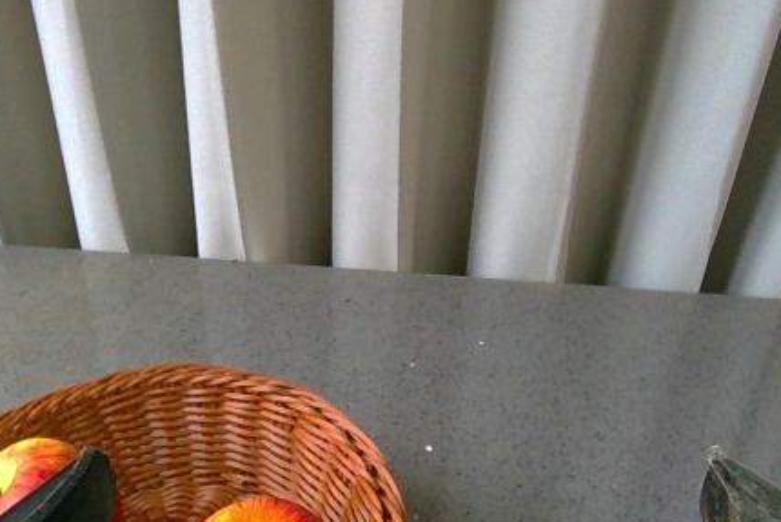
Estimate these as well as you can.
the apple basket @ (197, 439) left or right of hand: Left.
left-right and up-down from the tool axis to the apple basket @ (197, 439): Left: 8.8 centimetres, down: 19.9 centimetres.
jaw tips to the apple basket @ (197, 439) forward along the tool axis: 25.1 centimetres.
